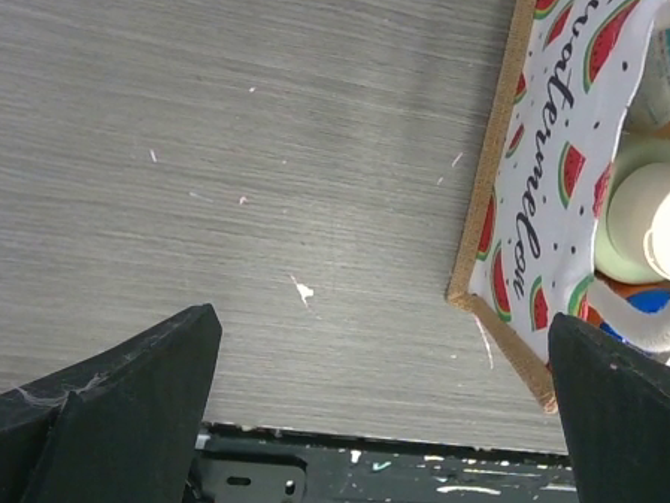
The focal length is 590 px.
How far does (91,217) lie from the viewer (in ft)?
1.18

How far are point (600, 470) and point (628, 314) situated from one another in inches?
3.39

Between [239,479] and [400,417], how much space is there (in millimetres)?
117

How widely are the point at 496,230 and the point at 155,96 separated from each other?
0.21 metres

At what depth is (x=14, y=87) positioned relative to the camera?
340 millimetres

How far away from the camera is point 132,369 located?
0.10m

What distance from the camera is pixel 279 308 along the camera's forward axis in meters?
0.38

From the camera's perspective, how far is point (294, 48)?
1.131ft

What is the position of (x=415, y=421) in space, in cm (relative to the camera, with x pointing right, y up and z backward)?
(5.8, -12.1, -41.2)

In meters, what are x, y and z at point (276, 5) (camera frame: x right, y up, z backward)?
(-0.033, 0.141, -0.338)

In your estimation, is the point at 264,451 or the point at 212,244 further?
the point at 264,451

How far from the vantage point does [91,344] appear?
1.247 ft

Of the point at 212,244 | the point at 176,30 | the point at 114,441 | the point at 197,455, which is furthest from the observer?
the point at 197,455

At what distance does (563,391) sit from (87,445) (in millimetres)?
100

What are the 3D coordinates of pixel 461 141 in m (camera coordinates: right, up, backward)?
(0.081, 0.070, -0.365)

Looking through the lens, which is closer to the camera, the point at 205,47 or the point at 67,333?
the point at 205,47

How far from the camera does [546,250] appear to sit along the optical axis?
264mm

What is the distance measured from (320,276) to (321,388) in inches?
3.14

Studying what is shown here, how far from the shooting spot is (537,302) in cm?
27.3

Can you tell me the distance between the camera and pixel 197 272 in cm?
37.4

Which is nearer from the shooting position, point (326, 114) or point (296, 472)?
point (326, 114)

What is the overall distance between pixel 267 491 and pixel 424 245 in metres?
0.20

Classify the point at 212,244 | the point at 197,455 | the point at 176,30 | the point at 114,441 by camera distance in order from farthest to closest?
the point at 197,455
the point at 212,244
the point at 176,30
the point at 114,441
